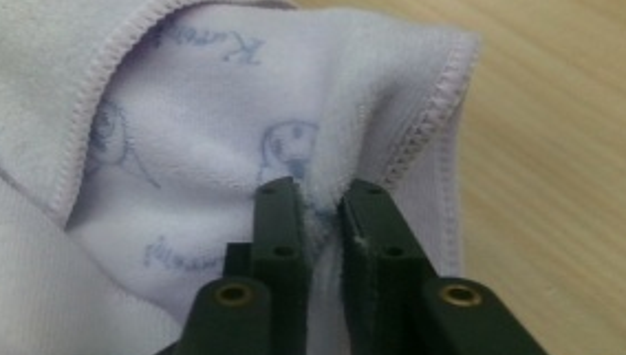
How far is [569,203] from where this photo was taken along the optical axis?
0.170 m

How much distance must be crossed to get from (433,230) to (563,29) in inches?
5.58

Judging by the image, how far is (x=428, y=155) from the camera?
12.1cm

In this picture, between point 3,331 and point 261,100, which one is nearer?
point 3,331

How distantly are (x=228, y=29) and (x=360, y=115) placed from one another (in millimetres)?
46

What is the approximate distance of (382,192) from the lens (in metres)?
0.099

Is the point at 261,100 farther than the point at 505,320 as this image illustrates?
Yes

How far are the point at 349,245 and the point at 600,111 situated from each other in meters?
0.150

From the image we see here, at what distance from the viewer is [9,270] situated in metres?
0.094

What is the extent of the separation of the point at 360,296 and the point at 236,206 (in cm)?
4.8

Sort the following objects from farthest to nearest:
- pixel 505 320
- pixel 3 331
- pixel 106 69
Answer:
pixel 106 69
pixel 3 331
pixel 505 320

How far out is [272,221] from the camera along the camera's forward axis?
3.41 inches

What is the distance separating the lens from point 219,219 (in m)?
0.118

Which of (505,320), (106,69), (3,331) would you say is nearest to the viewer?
(505,320)

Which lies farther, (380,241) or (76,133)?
(76,133)

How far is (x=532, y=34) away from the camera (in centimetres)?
21.6

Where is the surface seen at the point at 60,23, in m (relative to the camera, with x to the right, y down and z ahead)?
(-0.063, -0.039, 0.116)

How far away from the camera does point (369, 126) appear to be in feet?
0.360

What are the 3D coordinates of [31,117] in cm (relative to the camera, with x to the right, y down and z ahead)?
(-7.6, -1.6, 12.3)

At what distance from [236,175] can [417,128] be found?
44 mm

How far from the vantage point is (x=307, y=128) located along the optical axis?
0.368ft

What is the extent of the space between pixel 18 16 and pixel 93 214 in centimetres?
5.5

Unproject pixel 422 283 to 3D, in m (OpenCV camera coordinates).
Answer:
(0.017, 0.017, 0.076)
